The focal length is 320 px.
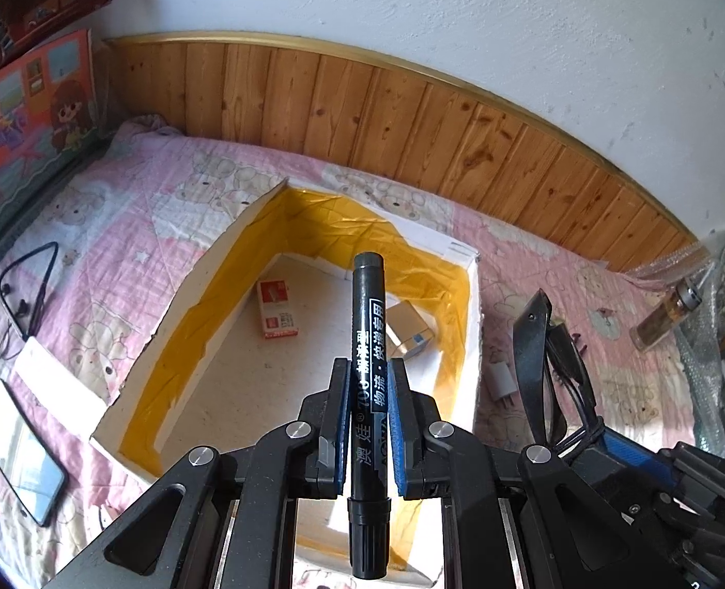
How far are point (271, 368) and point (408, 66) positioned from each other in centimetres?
45.8

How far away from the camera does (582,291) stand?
51.2 centimetres

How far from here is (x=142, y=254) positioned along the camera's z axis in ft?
1.092

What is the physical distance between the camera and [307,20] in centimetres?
35.3

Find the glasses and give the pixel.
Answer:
[540, 357]

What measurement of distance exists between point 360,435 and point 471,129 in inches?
20.14

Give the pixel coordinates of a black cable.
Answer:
(38, 313)

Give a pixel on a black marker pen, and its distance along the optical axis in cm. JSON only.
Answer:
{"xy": [367, 336], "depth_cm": 12.1}

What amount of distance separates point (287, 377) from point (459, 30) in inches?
20.47

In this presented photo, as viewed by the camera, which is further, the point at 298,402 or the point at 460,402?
the point at 298,402

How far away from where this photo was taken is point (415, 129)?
1.559 ft

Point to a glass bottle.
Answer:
[664, 318]

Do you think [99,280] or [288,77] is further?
[288,77]

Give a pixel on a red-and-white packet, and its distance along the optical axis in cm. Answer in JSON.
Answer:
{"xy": [277, 310], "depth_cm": 32.1}

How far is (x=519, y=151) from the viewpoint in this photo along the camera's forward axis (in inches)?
18.36

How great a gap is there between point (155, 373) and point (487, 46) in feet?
1.869

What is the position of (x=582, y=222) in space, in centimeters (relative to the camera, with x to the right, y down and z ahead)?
(46.1, -14.8, 54.1)

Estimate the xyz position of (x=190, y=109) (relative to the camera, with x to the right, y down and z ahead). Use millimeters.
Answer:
(-333, -353, 473)

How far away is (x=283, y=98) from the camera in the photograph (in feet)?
1.500

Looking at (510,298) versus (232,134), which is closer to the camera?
(510,298)

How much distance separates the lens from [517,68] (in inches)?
14.28

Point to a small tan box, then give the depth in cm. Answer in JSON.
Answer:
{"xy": [409, 336], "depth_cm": 30.7}

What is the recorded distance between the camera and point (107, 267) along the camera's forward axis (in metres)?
0.306
